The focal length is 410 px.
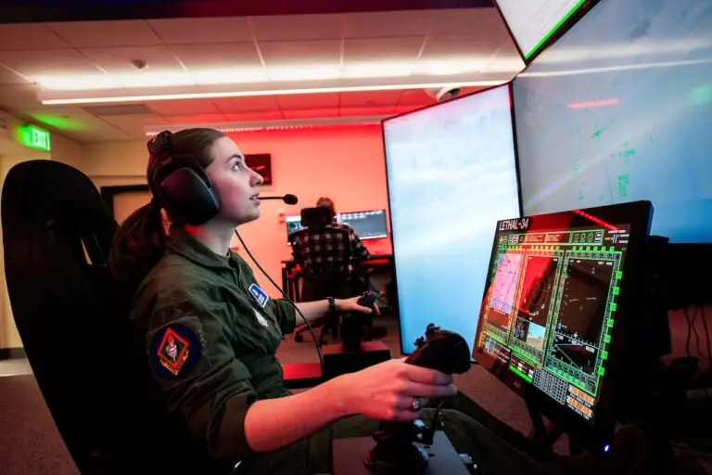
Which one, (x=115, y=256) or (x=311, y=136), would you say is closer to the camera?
(x=115, y=256)

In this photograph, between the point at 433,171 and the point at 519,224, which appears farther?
the point at 433,171

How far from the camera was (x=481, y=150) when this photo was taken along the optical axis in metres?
1.47

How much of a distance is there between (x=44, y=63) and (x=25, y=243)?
4028mm

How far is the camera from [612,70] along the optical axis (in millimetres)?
961

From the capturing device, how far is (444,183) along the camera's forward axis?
1560 mm

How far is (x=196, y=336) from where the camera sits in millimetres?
713

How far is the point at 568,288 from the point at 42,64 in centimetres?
467

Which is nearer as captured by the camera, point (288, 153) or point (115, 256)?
point (115, 256)

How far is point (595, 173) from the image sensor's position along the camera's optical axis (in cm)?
105

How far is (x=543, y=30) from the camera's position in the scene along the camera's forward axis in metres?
1.15

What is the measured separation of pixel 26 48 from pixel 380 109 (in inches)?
151

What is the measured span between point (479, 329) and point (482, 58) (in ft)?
13.2

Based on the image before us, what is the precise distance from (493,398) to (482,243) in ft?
4.56

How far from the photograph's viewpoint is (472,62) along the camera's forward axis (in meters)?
4.44

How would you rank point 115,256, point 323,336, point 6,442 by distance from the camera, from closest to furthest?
point 115,256 < point 6,442 < point 323,336

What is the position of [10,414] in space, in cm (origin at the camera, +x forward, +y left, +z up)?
(286, 239, -122)

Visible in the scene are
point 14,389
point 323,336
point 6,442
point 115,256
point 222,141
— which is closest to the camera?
point 115,256

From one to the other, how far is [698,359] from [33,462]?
2.90 meters

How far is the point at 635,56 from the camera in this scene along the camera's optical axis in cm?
89

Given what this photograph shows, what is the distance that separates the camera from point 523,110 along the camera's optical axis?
136 cm

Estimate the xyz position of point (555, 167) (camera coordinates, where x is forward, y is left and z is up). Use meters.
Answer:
(1.22, -0.59, 0.21)

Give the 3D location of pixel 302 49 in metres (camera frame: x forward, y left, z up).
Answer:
(3.81, 0.49, 1.73)
